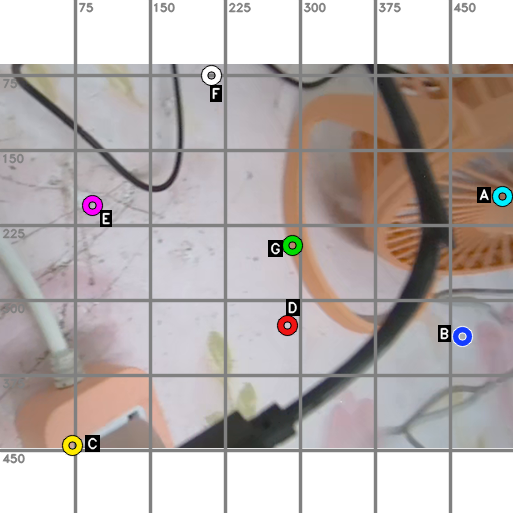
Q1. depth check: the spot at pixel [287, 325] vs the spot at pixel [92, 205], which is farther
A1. the spot at pixel [287, 325]

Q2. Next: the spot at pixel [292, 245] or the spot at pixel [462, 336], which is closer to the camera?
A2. the spot at pixel [292, 245]

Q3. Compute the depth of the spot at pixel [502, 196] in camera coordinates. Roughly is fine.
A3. 274 mm

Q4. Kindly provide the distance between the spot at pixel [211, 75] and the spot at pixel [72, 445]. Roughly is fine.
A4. 201 mm

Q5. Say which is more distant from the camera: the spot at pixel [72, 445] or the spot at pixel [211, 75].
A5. the spot at pixel [211, 75]

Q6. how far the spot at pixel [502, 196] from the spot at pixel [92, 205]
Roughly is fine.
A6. 194 mm

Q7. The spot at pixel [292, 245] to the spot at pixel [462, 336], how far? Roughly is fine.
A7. 180 mm

